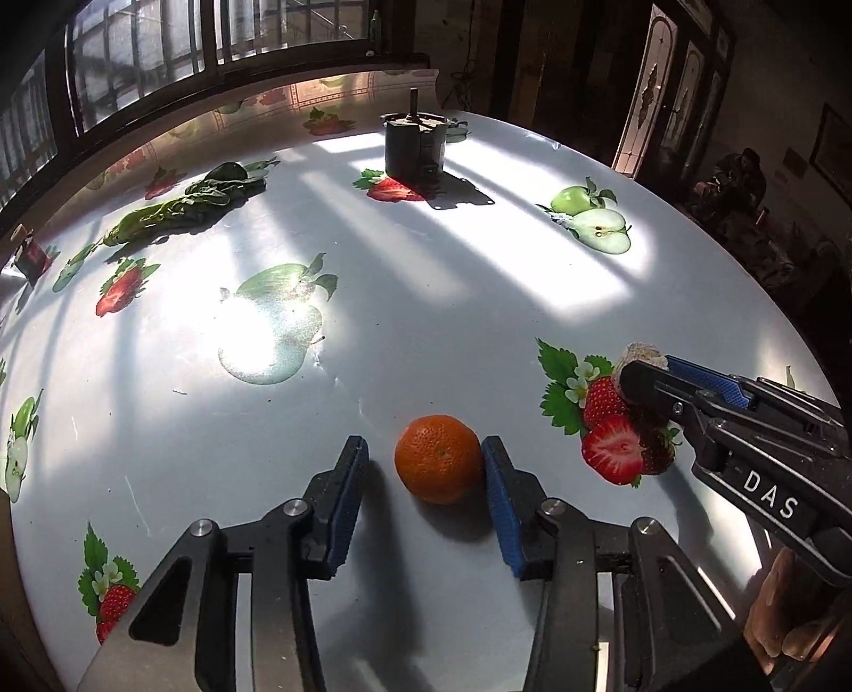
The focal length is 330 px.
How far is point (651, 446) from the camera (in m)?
0.128
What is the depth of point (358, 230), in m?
0.215
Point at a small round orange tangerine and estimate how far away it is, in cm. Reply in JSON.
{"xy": [437, 460], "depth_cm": 10.0}
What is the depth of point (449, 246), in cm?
20.8
